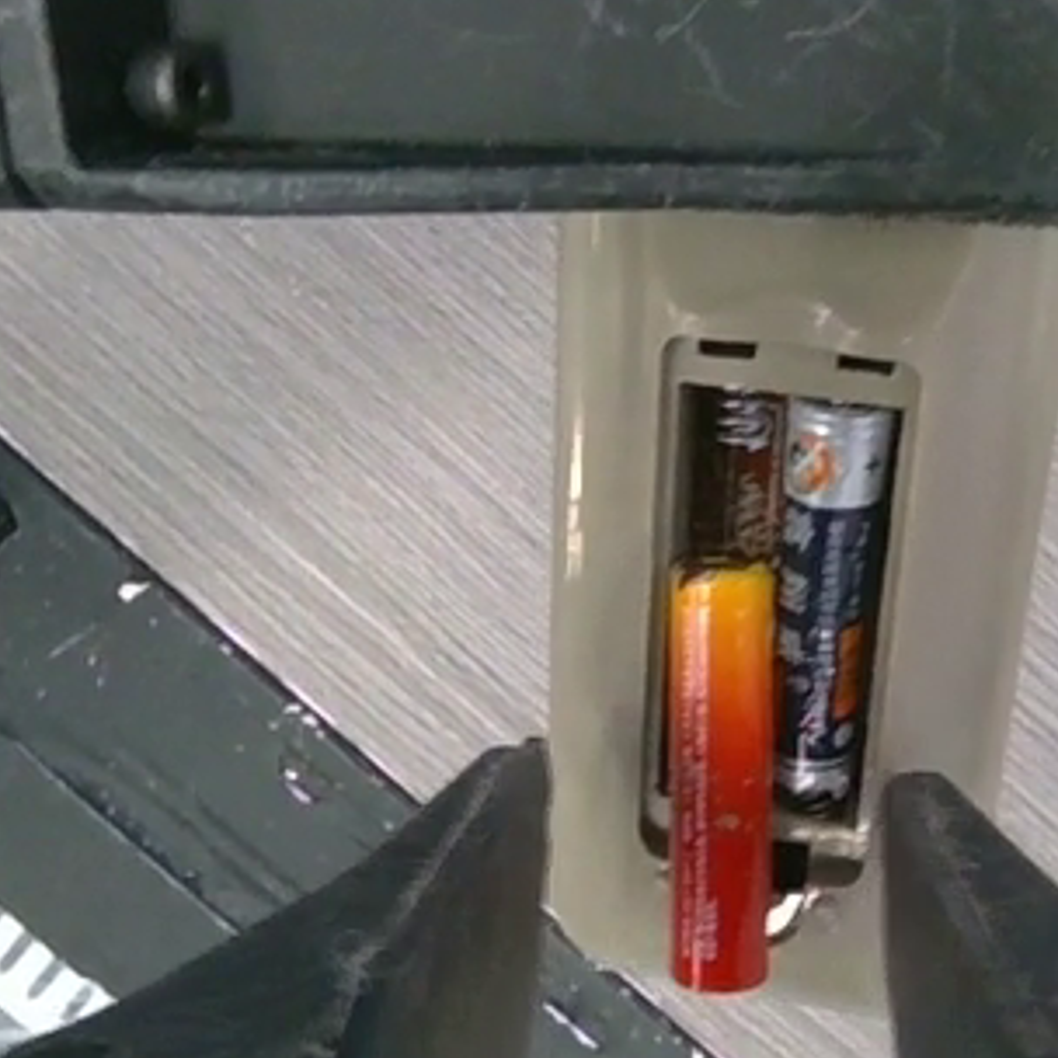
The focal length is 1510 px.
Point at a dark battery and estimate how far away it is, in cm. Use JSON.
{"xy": [725, 415], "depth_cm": 14.3}
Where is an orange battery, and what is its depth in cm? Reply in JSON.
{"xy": [725, 687], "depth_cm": 14.7}
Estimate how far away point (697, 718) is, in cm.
14.8
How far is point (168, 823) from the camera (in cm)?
40.5
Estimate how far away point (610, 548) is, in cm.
14.7
